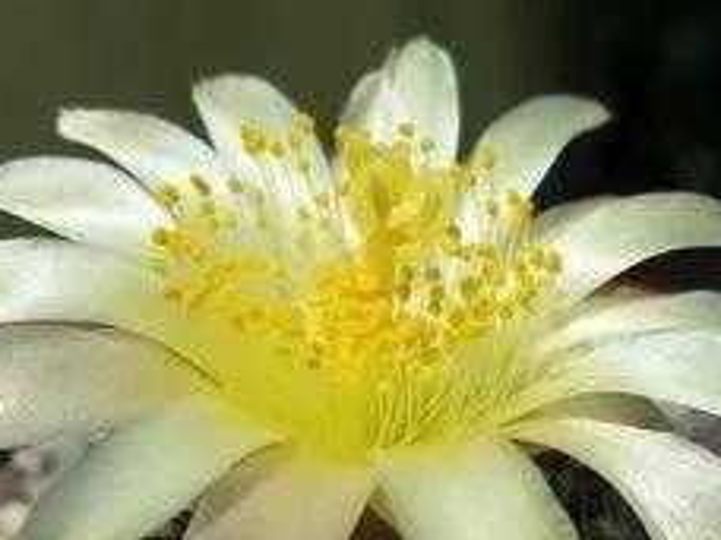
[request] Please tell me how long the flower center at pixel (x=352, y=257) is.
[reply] Maybe 30 mm.
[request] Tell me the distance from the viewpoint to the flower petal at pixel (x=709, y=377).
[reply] 254 mm, roughly.
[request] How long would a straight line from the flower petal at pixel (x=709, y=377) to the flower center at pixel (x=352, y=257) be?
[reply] About 32 mm apart.
